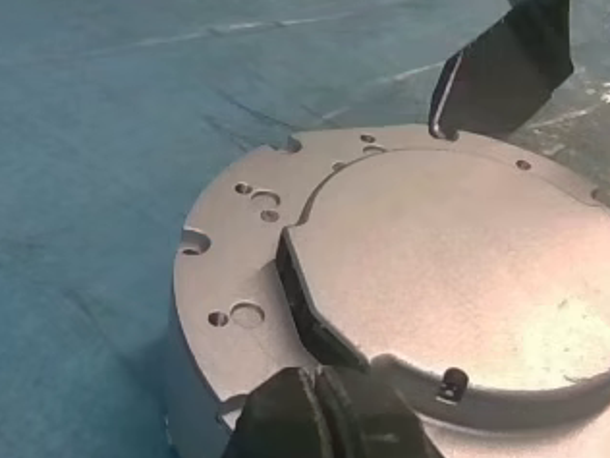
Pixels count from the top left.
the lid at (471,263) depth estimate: 13 centimeters
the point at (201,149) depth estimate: 23 centimeters
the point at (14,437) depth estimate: 13 centimeters
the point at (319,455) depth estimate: 7 centimeters
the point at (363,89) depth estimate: 31 centimeters
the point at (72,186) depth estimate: 20 centimeters
